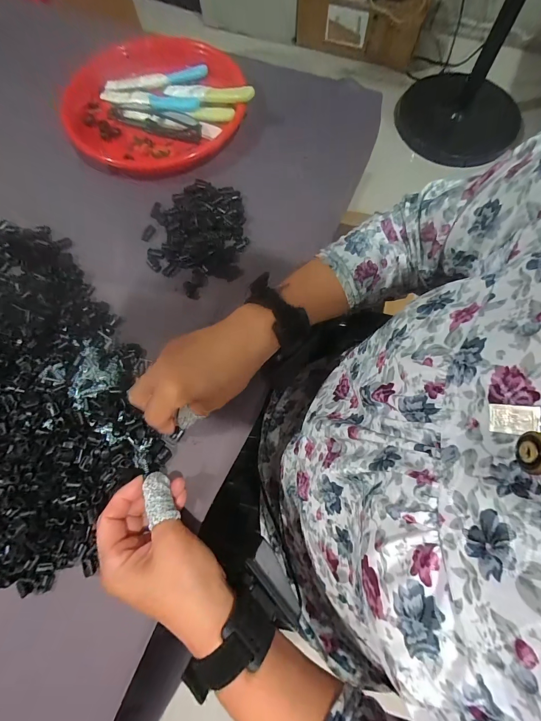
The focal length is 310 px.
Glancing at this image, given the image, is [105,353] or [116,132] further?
[116,132]

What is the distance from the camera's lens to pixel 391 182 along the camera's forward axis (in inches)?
49.72

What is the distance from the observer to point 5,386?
327 mm

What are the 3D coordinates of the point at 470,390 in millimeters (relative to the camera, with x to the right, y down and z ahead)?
(117, 17, 182)

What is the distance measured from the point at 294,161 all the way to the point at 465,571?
676mm

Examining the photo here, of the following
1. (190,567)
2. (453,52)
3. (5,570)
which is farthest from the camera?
(453,52)

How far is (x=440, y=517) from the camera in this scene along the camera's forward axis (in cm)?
16.2

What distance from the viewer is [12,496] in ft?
0.934

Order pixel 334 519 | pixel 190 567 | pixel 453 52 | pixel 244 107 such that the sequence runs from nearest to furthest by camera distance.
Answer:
pixel 190 567 → pixel 334 519 → pixel 244 107 → pixel 453 52

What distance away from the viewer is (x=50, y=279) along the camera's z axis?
373 millimetres

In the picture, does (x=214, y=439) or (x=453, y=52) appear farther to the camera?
(x=453, y=52)

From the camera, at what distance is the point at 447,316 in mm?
208

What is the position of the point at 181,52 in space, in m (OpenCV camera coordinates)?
(-0.136, -0.473, 0.478)

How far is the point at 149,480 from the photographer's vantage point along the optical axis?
0.270m

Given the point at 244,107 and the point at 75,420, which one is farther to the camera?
the point at 244,107

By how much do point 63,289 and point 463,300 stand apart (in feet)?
1.359

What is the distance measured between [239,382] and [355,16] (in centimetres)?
185.7

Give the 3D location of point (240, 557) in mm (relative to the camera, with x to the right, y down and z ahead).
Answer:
(-35, 226, 357)

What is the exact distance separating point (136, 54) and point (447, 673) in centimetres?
77.3

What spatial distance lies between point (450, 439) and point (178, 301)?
0.310 metres

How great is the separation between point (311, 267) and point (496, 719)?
0.986ft

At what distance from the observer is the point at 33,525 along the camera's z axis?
11.07 inches

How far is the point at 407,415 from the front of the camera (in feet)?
0.672
